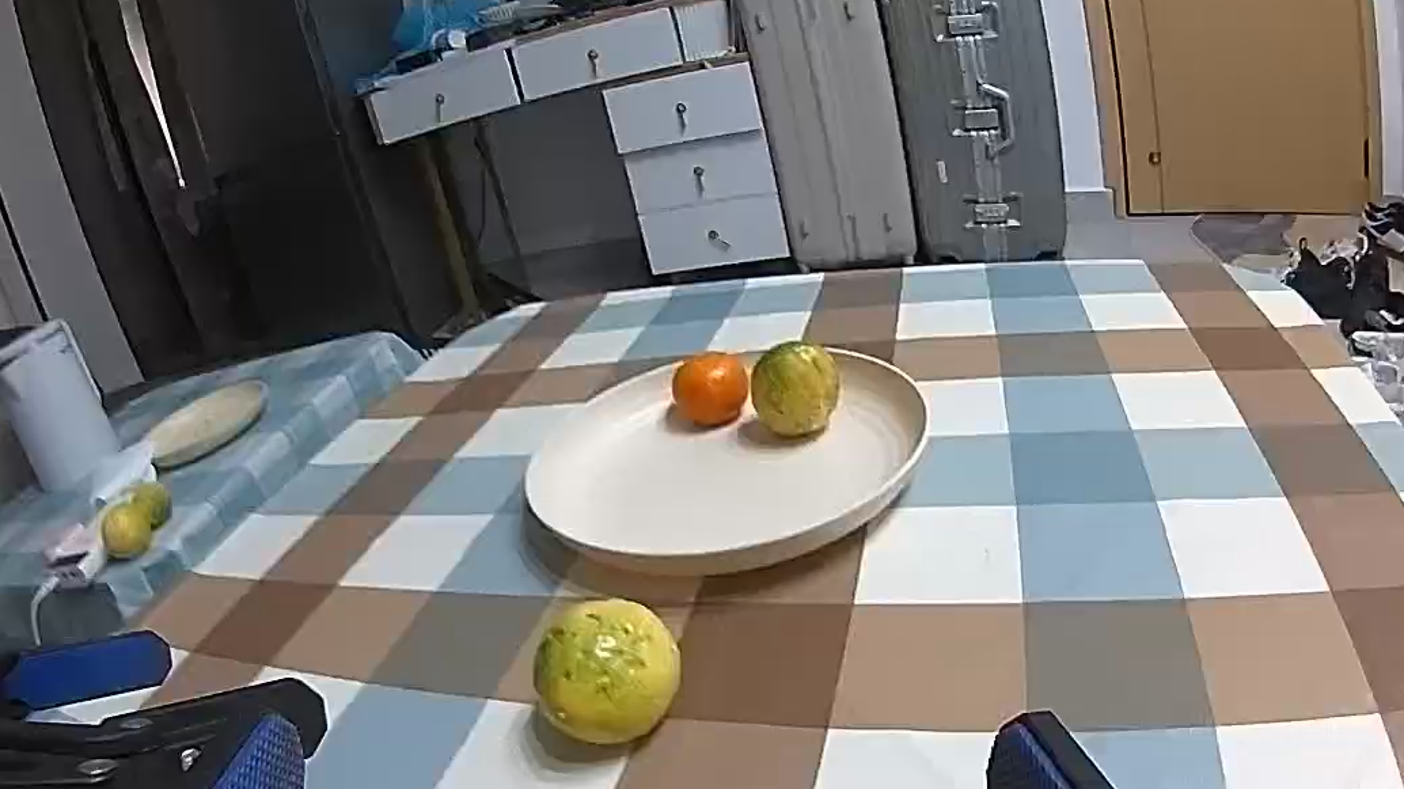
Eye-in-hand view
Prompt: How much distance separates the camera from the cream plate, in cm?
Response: 38.9 cm

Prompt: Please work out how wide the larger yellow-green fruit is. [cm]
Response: 4.9 cm

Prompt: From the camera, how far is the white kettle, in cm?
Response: 97.6 cm

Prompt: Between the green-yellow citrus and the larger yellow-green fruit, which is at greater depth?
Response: The green-yellow citrus

